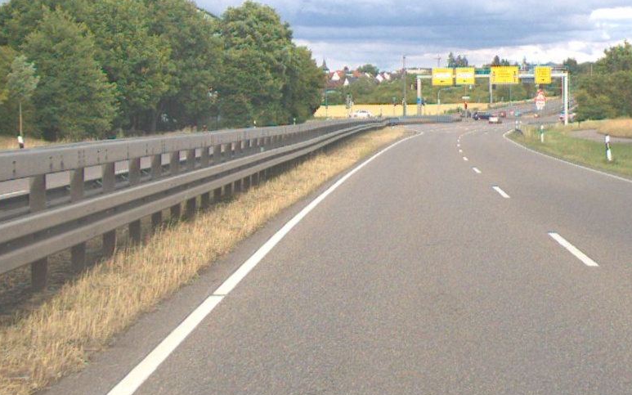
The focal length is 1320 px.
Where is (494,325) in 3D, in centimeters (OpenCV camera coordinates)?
(132, 91, 976)

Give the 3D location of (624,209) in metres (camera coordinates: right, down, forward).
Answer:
(5.20, 0.21, 21.99)

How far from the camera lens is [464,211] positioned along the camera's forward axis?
21462 mm

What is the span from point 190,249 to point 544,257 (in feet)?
12.5

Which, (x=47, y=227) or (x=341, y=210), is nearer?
(x=47, y=227)

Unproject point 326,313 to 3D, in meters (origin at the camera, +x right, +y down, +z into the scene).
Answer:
(0.09, 0.86, 10.41)

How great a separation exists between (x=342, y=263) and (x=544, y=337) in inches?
189

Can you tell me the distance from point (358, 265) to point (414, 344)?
16.0ft

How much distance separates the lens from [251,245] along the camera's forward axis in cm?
1578

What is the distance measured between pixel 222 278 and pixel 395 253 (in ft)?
9.43

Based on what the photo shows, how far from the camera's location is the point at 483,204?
77.6 ft

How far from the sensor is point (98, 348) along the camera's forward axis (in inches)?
342

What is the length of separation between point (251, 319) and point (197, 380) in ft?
7.49

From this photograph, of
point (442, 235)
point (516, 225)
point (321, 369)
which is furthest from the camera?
point (516, 225)

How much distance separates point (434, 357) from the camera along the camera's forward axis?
850 centimetres

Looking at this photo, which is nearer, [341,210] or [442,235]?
[442,235]

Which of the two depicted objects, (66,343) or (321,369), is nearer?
(321,369)

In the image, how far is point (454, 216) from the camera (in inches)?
792

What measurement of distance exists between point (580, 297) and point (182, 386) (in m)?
4.61

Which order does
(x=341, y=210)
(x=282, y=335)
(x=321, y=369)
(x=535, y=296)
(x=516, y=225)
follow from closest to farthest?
(x=321, y=369)
(x=282, y=335)
(x=535, y=296)
(x=516, y=225)
(x=341, y=210)

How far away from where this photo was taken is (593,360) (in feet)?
27.3

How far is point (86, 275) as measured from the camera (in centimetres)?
1231

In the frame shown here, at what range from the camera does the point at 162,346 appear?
29.3 ft
